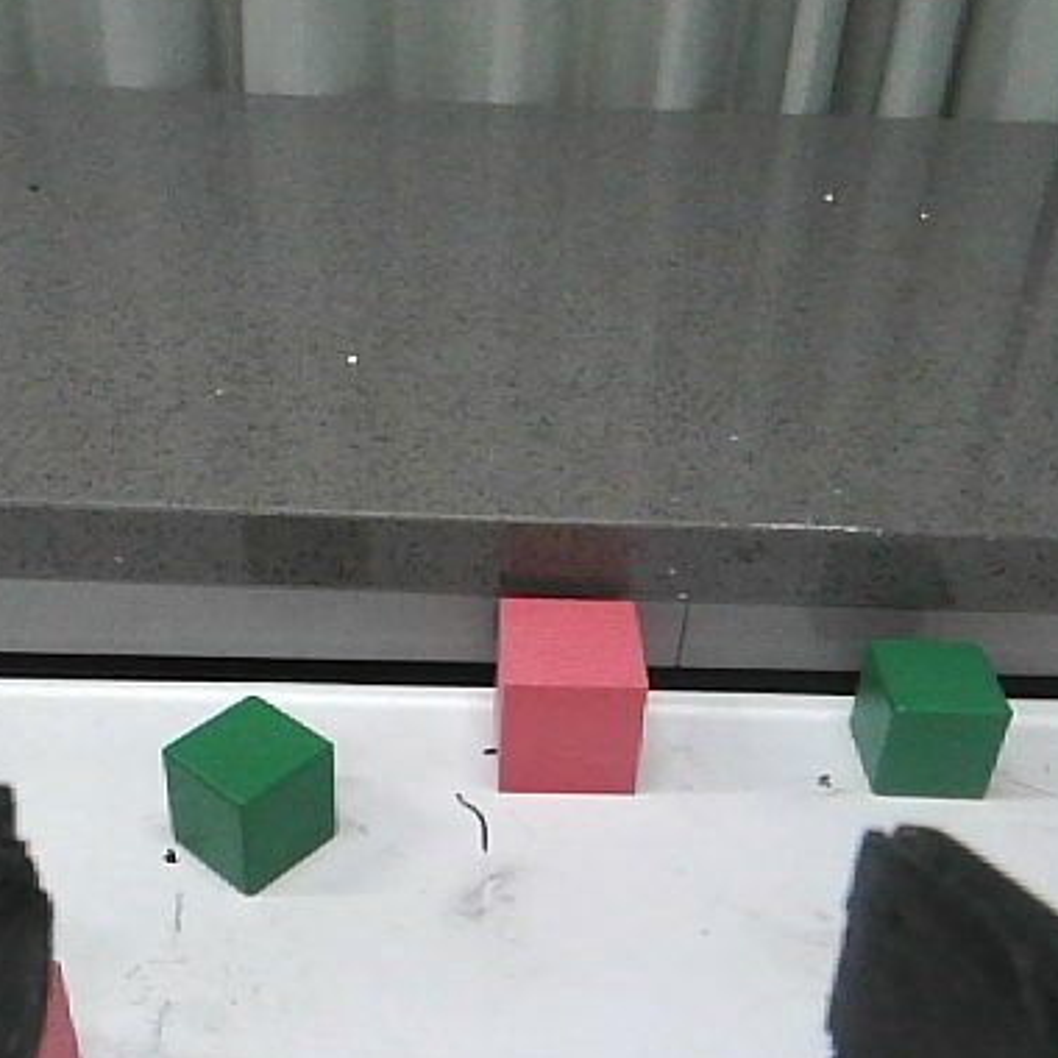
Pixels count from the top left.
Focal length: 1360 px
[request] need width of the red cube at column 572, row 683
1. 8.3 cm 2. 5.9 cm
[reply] 2. 5.9 cm
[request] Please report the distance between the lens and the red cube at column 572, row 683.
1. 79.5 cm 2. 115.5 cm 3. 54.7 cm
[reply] 3. 54.7 cm
